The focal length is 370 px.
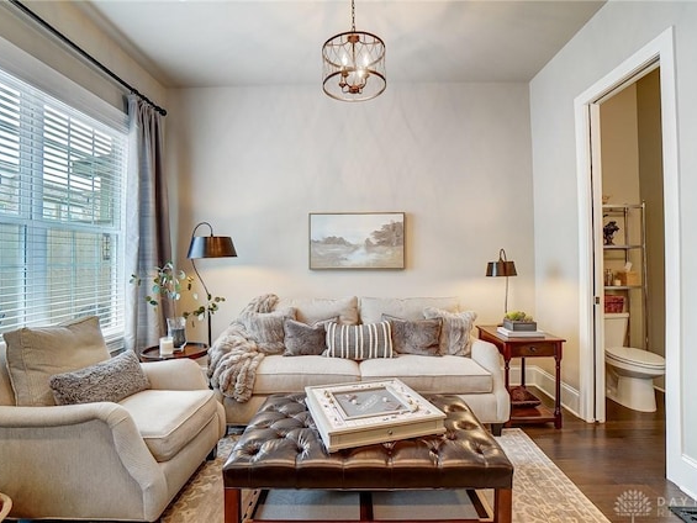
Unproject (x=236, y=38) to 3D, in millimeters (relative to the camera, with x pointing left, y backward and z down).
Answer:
(865, -2920, -1723)

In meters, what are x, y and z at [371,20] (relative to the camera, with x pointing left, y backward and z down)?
(-0.17, -2.66, -1.72)

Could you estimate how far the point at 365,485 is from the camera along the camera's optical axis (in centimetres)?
144

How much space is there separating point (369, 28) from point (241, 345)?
254 cm

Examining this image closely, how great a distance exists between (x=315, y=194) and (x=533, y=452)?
2.75 meters

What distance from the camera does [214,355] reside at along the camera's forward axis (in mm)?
2728

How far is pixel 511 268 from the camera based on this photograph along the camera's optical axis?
3146 millimetres

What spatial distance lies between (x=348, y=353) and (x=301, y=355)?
364 mm

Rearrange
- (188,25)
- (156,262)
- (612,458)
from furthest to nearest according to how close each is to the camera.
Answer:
(156,262), (188,25), (612,458)

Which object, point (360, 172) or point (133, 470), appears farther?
point (360, 172)

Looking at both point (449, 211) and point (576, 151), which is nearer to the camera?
point (576, 151)

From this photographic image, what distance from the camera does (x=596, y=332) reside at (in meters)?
2.82

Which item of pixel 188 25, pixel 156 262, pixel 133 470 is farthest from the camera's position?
pixel 156 262

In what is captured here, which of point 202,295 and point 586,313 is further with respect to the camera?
point 202,295

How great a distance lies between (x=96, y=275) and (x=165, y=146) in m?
1.55

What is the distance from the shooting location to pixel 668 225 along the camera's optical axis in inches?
80.6

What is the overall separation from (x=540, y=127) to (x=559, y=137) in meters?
0.36

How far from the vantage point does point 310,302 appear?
11.0 feet

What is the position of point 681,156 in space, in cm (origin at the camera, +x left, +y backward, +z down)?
(-179, -197, -57)

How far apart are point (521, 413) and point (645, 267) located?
2.03 metres

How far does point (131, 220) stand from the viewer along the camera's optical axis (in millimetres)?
3081

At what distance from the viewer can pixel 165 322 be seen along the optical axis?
3.43 metres

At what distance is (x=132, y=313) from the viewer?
3.05 metres
